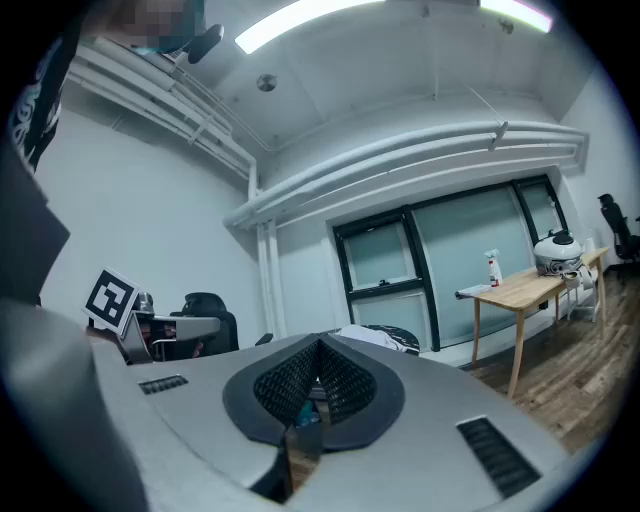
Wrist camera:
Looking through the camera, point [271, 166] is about 206 cm away.
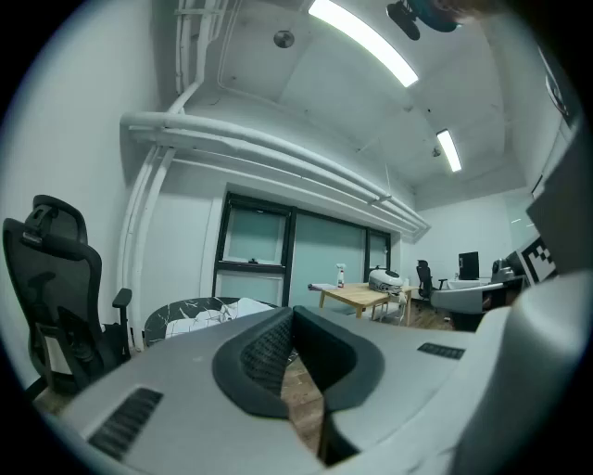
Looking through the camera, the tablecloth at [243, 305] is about 59 cm away.
